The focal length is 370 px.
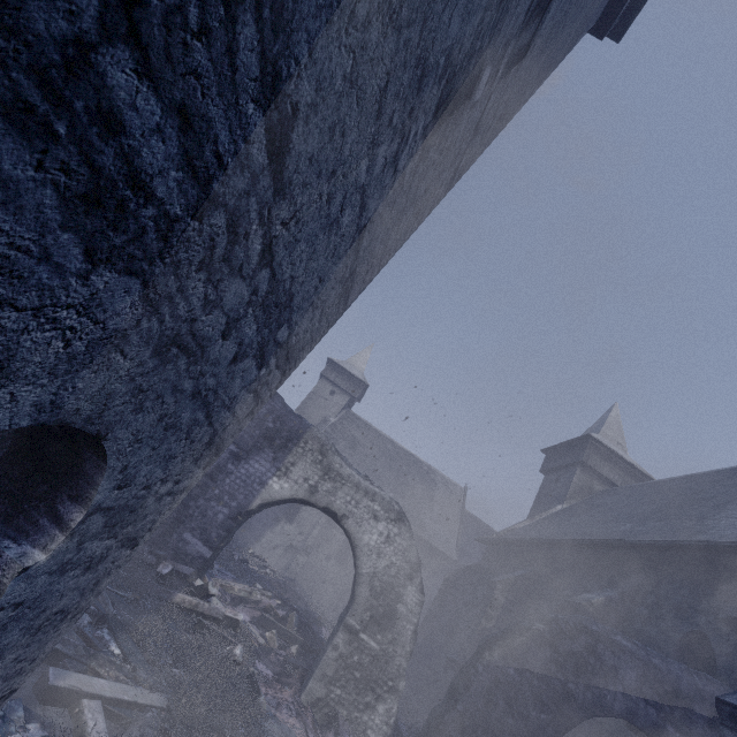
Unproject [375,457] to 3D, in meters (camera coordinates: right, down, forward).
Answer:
(0.60, 7.18, 29.64)

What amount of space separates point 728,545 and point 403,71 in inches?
433

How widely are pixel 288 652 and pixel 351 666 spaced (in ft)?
8.50

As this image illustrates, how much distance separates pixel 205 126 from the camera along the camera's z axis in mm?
1106

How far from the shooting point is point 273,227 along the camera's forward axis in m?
1.76

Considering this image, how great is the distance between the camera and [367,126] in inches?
77.5

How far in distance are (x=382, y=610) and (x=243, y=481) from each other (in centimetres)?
387

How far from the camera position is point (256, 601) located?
1025 centimetres

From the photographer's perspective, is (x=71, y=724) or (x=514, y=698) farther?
(x=514, y=698)

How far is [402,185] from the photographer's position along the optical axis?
309 centimetres

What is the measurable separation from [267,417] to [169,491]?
6284 mm

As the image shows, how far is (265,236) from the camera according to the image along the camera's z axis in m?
1.75

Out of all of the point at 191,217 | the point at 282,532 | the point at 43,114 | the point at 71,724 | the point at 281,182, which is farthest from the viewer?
the point at 282,532

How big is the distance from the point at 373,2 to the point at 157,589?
785 centimetres

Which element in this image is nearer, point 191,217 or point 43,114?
point 43,114

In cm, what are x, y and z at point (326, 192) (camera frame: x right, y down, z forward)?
(-23, -96, 201)

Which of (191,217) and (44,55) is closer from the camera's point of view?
(44,55)

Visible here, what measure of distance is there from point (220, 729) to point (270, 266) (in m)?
5.06

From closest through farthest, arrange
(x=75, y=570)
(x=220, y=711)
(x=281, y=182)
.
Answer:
(x=281, y=182)
(x=75, y=570)
(x=220, y=711)

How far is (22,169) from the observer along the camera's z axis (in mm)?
784

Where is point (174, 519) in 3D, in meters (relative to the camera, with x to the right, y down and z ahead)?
(-4.02, 3.13, 7.62)

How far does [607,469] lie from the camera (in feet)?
66.6

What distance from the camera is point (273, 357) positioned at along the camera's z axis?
2.84m
